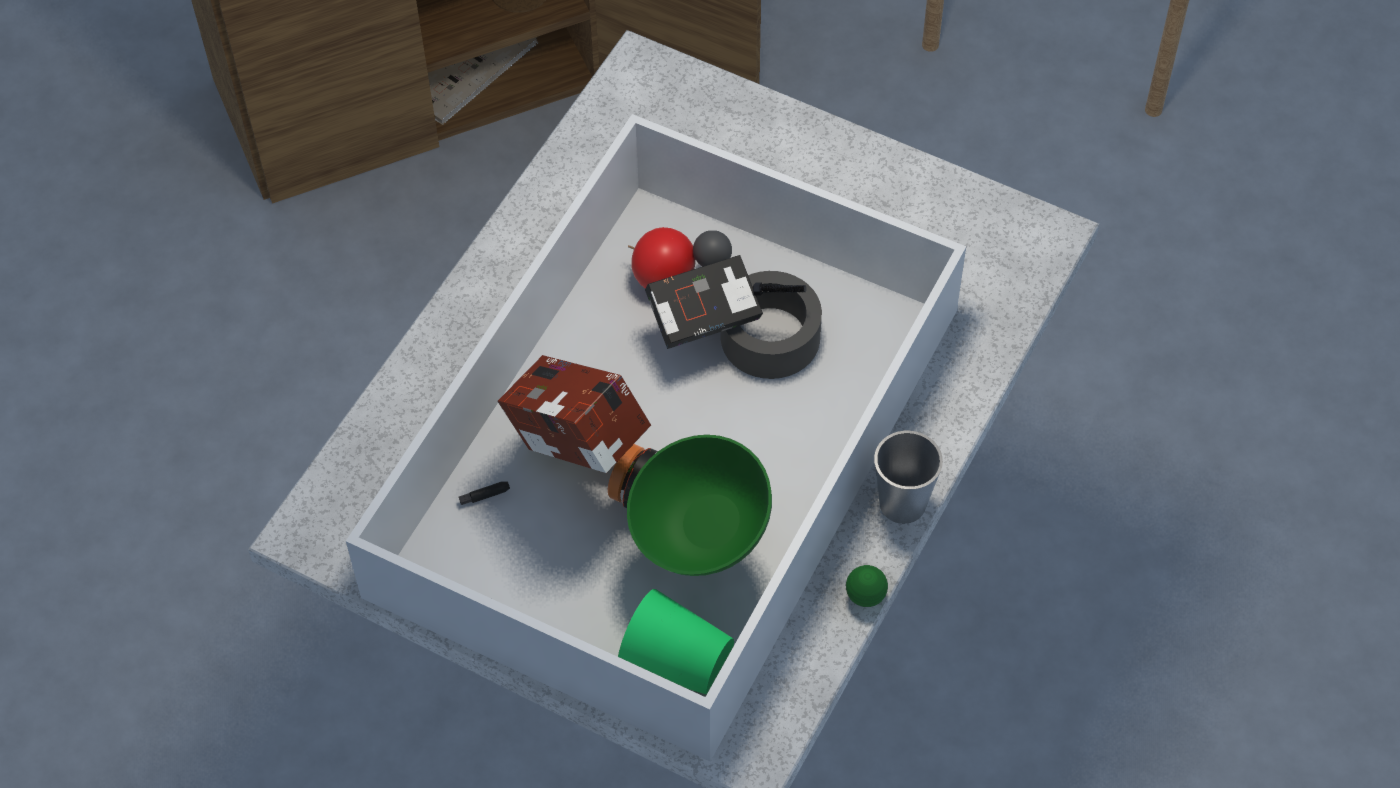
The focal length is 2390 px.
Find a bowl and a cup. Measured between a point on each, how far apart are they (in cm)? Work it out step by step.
Bowl: pixel (699, 505), depth ~ 241.3 cm
Cup: pixel (906, 474), depth ~ 249.0 cm
Offset in the image plane ~ 21.8 cm
Depth offset = 249.0 - 241.3 = 7.7 cm
Distance = sqrt(offset in the image plane**2 + depth offset**2) = sqrt(21.8**2 + 7.7**2) = 23.1 cm
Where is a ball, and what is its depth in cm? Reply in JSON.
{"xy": [711, 247], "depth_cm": 258.0}
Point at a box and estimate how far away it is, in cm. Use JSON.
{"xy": [574, 413], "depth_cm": 233.4}
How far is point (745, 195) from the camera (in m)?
2.627
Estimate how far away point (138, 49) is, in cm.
394.5
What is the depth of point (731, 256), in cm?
266.4
